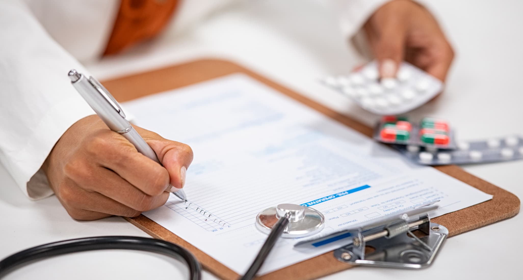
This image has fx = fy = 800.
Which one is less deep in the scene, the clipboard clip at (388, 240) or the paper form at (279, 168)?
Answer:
the clipboard clip
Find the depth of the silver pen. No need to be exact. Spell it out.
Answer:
fifty-six centimetres
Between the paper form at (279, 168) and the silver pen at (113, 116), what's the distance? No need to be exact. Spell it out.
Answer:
seventeen centimetres
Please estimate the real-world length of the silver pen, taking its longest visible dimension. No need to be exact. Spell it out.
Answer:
twelve centimetres
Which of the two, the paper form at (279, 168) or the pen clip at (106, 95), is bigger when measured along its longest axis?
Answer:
the paper form
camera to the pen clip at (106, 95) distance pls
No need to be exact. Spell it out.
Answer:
fifty-six centimetres
